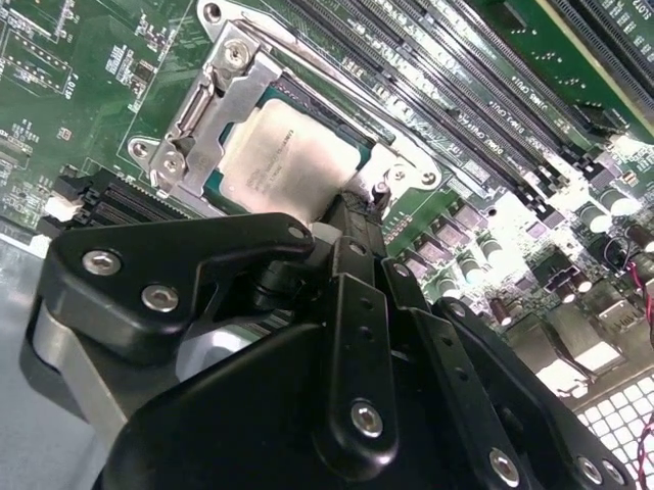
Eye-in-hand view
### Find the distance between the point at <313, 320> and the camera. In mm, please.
Its depth is about 96mm.

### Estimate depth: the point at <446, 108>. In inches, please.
Roughly 5.5in from the viewpoint.

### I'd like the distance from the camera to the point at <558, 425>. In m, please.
It's about 0.085m away.

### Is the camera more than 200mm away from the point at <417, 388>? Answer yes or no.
No.

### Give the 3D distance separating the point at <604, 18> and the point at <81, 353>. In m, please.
It's about 0.158m.

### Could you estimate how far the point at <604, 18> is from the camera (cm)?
11.8cm, roughly.

